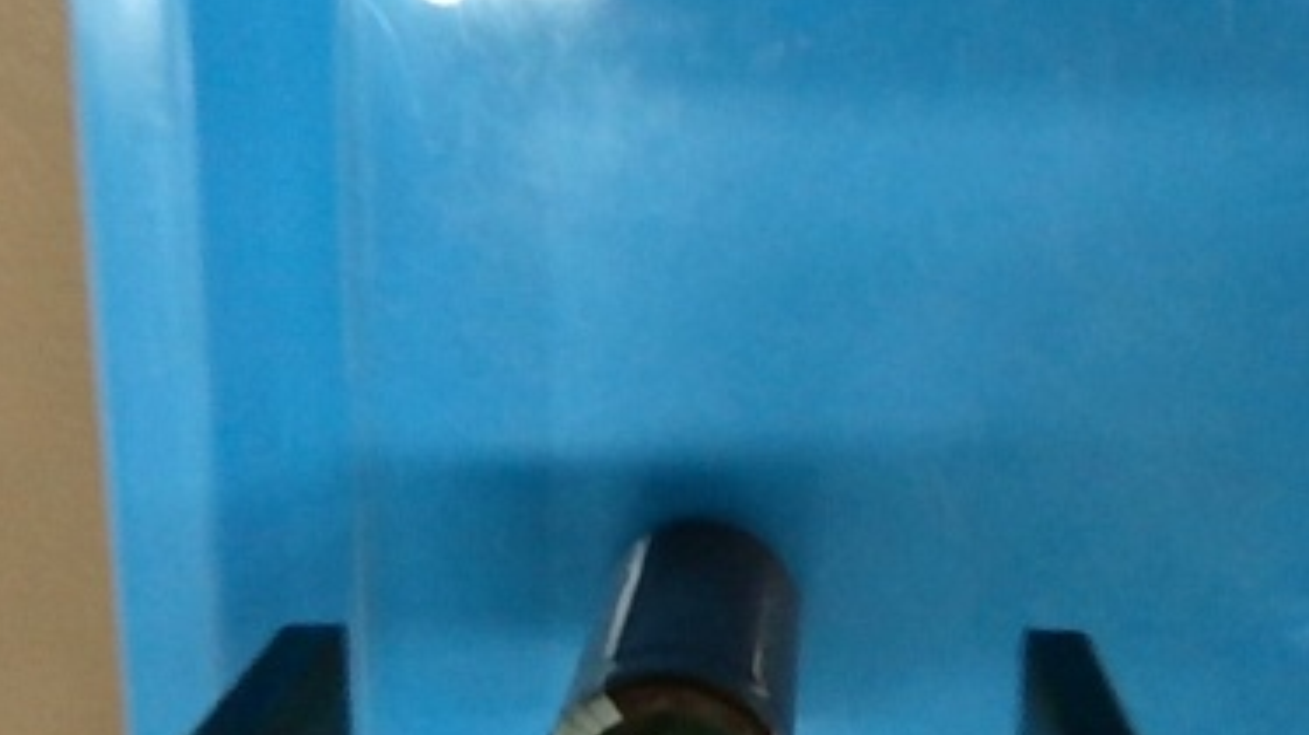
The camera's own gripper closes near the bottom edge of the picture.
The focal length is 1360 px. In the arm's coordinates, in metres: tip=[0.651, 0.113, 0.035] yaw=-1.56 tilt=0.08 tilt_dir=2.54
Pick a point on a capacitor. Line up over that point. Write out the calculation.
Capacitor: at (677, 715)
Going straight down, the gripper lands at: (681, 724)
Error right in the picture ≈ 0.001 m
Error up in the picture ≈ 0.008 m
Picture right, in the arm's axes = (cos(yaw), sin(yaw)) = (cos(-1.56), sin(-1.56)) = (0.011, -1.000)
Picture up, in the arm's axes = (-sin(yaw), cos(yaw)) = (1.000, 0.011)
Move = error right × picture right + error up × picture up = 0.001 × (0.011, -1.000) + 0.008 × (1.000, 0.011) = (0.008, -0.001) m
Target = tip + move = (0.651, 0.113) + (0.008, -0.001) = (0.659, 0.112) m
Length of the move = √(0.008² + (-0.001)²) = 0.008 m
Lined up to begin with (within 0.02 m)? 0.008 < 0.02, so yes
